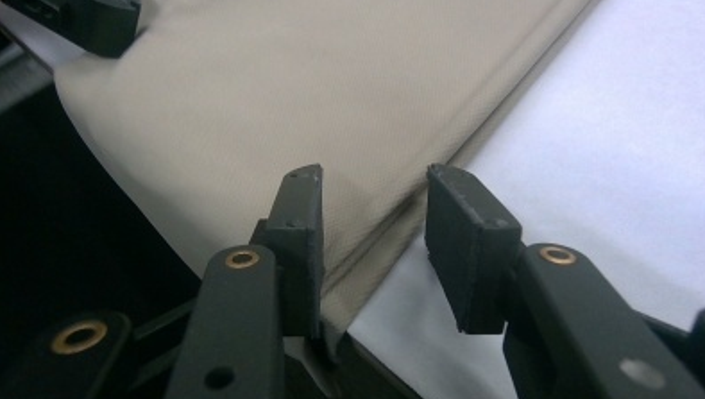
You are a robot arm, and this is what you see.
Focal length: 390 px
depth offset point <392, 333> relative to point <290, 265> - 2 centimetres.
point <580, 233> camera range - 11 centimetres.
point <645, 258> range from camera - 10 centimetres.
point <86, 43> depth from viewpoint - 14 centimetres.
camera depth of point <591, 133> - 12 centimetres.
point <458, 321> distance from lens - 8 centimetres.
